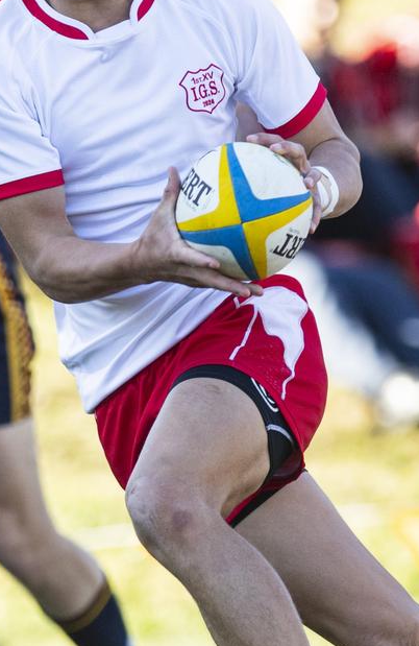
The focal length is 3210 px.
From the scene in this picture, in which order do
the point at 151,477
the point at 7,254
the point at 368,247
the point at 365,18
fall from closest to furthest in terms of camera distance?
the point at 151,477
the point at 7,254
the point at 368,247
the point at 365,18

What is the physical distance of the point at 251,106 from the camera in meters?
7.93

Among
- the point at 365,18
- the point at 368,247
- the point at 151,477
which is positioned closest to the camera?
the point at 151,477

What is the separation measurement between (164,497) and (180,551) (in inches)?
4.7

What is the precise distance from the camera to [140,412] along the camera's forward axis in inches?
298

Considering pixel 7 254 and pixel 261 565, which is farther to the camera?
pixel 7 254

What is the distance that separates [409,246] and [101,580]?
28.6 ft

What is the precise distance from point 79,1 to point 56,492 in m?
11.3

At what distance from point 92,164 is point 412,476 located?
10.9 meters

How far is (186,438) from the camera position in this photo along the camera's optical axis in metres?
6.91

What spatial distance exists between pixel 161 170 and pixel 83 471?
1184 cm

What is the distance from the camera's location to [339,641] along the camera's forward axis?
25.1ft

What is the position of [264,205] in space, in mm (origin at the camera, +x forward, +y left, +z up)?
(6918, -118, 254)

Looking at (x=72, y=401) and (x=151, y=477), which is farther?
(x=72, y=401)

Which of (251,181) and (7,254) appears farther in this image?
(7,254)

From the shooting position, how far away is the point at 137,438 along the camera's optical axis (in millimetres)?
7543

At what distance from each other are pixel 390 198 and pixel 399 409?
142cm

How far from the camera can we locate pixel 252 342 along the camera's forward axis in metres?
7.49

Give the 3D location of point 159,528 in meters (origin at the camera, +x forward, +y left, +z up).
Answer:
(6.75, 0.10, -0.43)

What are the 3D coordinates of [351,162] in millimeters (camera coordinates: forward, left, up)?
(7874, -349, 394)

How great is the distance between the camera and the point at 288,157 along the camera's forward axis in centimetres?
721

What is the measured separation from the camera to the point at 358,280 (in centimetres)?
1754

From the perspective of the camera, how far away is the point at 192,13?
300 inches
